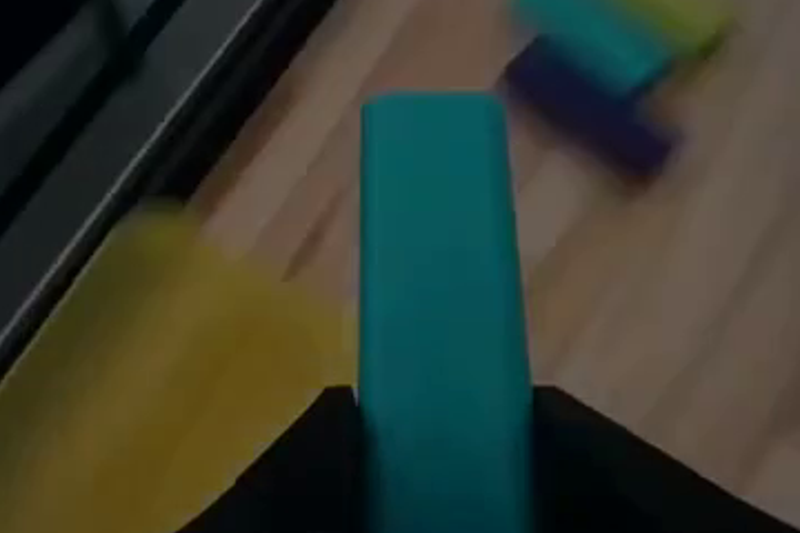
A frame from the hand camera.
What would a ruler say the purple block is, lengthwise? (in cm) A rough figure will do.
7 centimetres.
